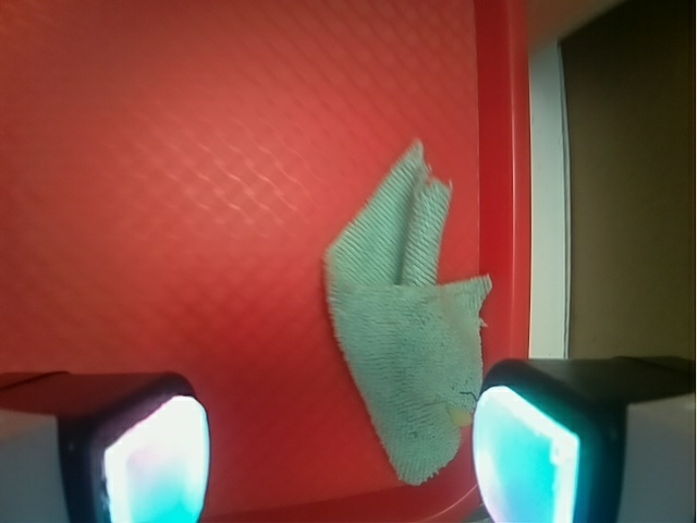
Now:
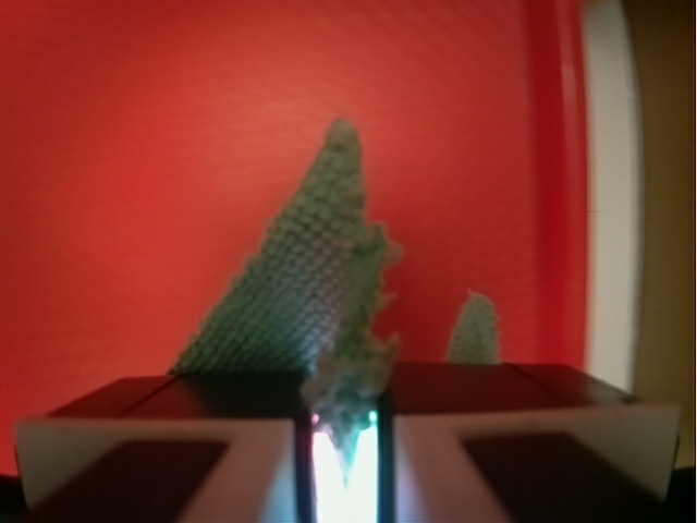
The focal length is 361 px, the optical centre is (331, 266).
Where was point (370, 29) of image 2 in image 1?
[311, 27]
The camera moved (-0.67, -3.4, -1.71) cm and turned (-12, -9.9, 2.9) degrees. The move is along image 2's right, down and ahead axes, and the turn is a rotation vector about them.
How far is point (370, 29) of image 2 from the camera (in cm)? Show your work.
Same point in image 1: (311, 27)
Lens distortion: too large to triangulate
Depth ≈ 13.8 cm
